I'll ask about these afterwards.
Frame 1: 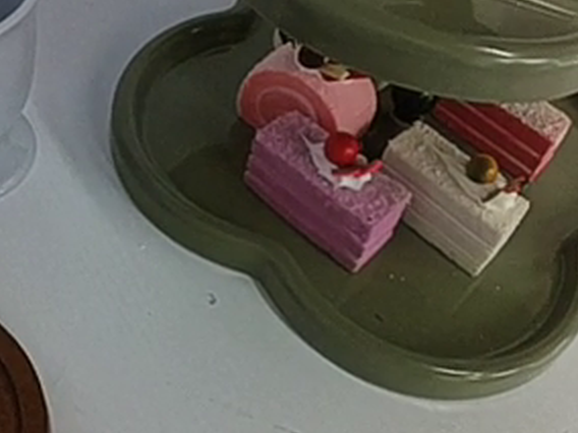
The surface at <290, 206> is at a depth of 0.297 metres.
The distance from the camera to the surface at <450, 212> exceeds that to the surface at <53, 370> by 0.048 metres.
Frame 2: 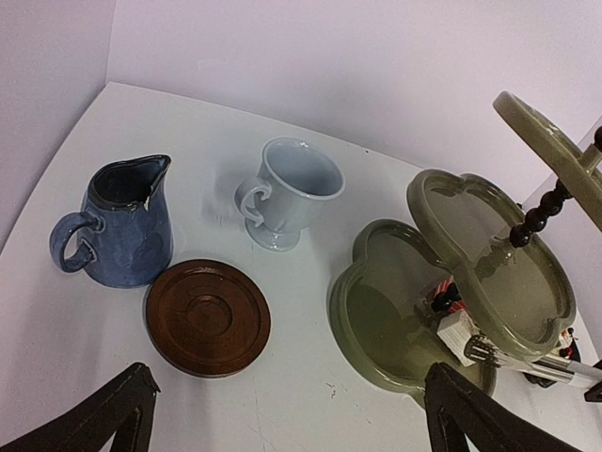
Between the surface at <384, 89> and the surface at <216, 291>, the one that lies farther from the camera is the surface at <384, 89>.
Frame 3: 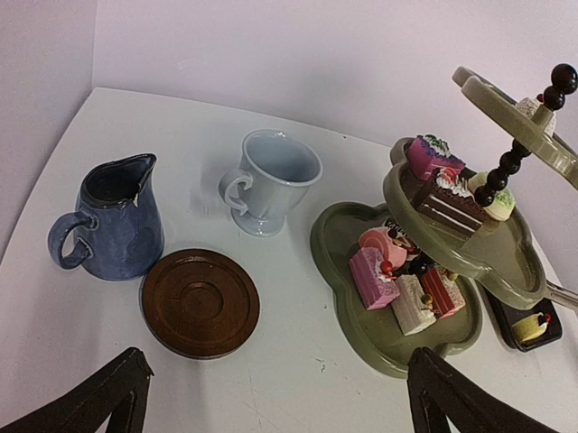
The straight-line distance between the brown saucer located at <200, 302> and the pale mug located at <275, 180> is 0.132 metres.
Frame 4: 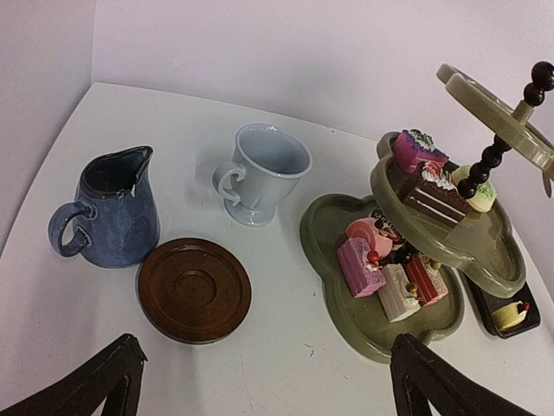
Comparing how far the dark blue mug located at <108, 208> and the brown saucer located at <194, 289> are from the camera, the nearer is the dark blue mug.
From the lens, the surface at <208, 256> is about 0.294 metres away.
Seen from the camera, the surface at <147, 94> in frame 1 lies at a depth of 0.330 metres.
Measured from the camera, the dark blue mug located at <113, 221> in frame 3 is 0.217 metres away.
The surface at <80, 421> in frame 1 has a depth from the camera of 0.236 metres.
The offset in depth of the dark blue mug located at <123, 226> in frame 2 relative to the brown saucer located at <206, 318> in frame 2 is -0.044 metres.
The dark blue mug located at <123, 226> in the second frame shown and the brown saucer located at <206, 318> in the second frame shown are 0.105 metres apart.
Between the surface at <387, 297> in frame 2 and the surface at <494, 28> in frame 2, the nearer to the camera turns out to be the surface at <387, 297> in frame 2.
